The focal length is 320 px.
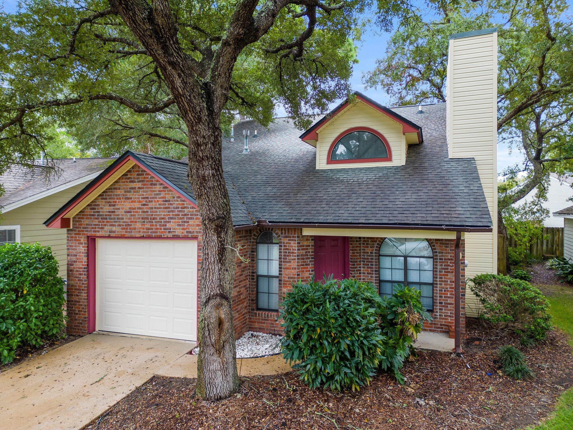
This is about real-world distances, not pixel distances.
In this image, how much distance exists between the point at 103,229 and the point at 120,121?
859cm

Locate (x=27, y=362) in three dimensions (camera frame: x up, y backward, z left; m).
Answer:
(-2.83, -6.23, 4.97)

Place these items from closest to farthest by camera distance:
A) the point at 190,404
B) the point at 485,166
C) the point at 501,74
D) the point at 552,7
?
1. the point at 190,404
2. the point at 485,166
3. the point at 552,7
4. the point at 501,74

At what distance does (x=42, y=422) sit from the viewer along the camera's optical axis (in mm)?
4414

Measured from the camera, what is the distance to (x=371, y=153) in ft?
30.0

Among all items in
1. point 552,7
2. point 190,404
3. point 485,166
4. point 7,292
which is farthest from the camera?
point 552,7

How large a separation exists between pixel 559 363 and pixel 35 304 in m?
10.2

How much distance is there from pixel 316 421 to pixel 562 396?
3.94m

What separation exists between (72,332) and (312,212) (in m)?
6.40

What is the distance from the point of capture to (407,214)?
7000 millimetres

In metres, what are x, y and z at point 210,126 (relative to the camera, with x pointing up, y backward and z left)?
(1.24, -4.55, 1.07)

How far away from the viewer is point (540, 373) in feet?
18.7

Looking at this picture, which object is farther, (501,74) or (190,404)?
(501,74)

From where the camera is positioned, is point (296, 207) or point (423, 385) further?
point (296, 207)

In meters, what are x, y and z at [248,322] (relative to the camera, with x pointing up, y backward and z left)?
(-2.66, -8.05, 0.94)

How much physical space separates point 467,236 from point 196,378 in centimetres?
769

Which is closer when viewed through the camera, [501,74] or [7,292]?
[7,292]

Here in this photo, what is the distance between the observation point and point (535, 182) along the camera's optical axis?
14.7 m

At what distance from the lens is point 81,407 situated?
4727mm

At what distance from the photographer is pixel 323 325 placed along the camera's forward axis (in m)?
4.82

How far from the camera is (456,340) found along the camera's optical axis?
6.43 m

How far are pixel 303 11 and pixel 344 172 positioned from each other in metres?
4.24

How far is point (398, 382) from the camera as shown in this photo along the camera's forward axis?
517 cm
